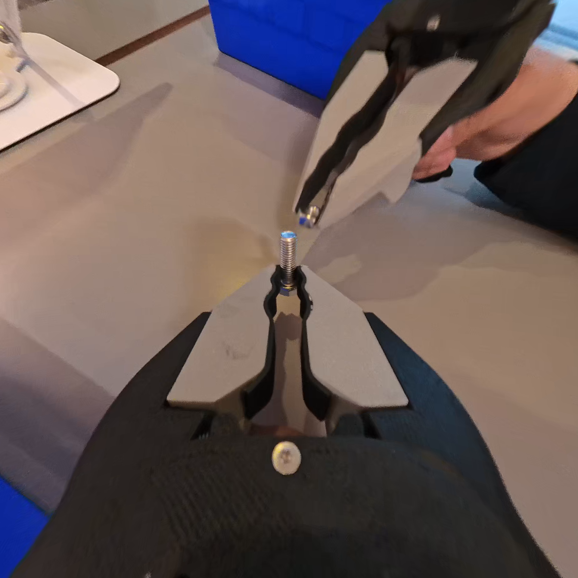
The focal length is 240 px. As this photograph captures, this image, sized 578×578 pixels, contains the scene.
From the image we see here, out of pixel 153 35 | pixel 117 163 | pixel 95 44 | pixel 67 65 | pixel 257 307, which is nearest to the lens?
pixel 257 307

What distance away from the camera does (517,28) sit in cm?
10.8

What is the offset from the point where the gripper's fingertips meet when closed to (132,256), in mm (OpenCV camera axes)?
(-124, -11, 39)

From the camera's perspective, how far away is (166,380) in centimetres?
6.9

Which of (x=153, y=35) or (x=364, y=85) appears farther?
(x=153, y=35)

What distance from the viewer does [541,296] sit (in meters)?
0.210

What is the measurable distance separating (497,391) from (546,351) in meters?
0.060

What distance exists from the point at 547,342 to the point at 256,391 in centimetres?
24.7

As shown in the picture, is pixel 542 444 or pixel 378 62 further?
pixel 542 444

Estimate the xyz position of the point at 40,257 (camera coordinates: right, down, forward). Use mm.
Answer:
(-189, -24, 184)

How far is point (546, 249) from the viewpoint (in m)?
0.233

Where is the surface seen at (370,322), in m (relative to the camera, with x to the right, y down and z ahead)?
(0.030, 0.012, 0.091)

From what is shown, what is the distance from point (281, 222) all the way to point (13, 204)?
22.3cm

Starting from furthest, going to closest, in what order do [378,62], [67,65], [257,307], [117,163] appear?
[67,65] > [117,163] > [378,62] > [257,307]

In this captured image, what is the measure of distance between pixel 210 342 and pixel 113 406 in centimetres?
3.0

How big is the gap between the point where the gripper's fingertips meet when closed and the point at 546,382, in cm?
21.0

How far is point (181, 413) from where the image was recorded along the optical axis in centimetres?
6.2

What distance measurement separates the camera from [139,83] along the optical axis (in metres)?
0.282

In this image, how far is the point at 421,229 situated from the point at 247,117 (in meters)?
0.226

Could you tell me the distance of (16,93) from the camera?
0.244 meters

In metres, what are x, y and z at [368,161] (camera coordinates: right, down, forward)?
(0.042, -0.068, 0.128)

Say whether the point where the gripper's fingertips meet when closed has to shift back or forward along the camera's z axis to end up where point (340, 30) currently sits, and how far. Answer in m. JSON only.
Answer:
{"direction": "forward", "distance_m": 0.083}

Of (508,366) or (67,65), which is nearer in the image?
(508,366)

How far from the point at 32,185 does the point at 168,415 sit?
0.272 m

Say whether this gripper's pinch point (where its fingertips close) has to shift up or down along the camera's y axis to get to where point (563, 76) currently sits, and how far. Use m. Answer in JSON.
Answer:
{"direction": "up", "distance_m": 0.123}

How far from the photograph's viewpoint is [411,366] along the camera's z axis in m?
0.074

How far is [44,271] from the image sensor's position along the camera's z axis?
0.592ft
